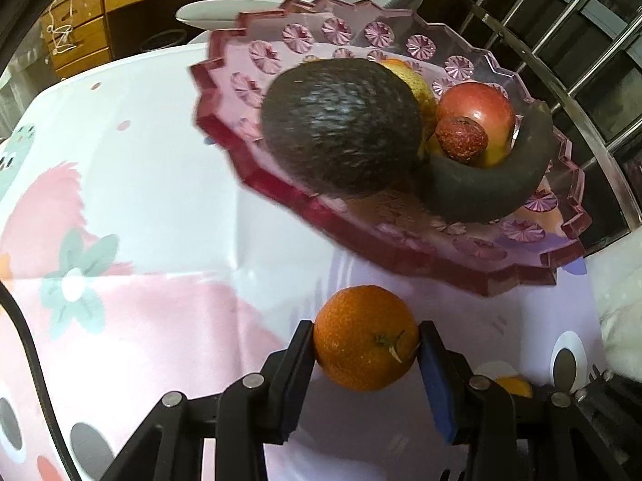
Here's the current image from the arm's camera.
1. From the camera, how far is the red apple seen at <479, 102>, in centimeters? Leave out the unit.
15.3
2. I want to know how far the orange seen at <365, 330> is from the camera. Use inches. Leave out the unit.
3.9
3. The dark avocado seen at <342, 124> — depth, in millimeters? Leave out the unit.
79
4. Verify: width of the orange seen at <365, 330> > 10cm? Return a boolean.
false
